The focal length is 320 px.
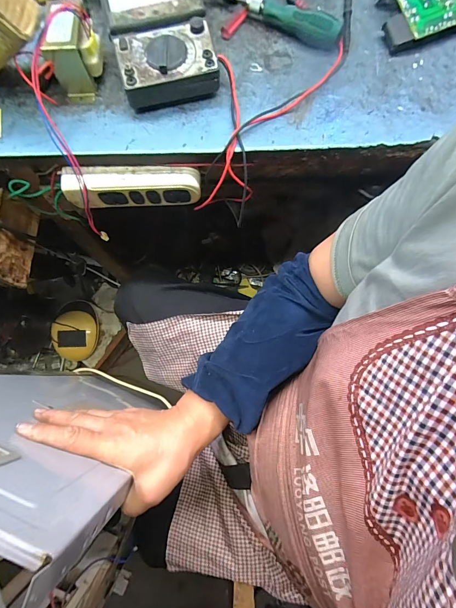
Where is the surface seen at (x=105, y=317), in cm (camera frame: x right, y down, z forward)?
(-39.5, 4.5, 101.2)

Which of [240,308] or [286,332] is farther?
[240,308]

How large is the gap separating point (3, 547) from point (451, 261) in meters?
0.29

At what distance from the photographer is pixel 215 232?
109.6 cm

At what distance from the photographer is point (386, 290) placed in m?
0.23

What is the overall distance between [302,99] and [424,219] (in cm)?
24.5

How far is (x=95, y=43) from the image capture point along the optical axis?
0.36m

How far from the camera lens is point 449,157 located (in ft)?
0.71

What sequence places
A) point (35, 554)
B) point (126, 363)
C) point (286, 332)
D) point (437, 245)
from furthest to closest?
point (126, 363) → point (286, 332) → point (437, 245) → point (35, 554)

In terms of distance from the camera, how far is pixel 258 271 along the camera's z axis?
3.780 feet

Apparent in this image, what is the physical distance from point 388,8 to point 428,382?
497 millimetres

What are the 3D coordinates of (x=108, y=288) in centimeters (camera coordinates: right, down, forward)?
(-38.9, -4.9, 101.9)

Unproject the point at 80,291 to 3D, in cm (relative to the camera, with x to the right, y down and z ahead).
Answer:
(-49.8, -4.3, 105.3)

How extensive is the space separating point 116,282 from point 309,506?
873mm

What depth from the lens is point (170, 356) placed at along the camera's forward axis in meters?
0.58

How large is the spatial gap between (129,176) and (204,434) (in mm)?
318

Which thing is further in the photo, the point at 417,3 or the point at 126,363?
the point at 126,363

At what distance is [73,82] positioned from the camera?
1.222 feet

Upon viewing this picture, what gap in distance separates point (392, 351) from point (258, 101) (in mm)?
330

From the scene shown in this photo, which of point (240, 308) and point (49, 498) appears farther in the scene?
point (240, 308)

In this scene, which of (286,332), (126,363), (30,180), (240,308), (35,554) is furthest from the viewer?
(126,363)

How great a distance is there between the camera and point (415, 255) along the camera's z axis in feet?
0.73

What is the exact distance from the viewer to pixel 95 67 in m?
0.37
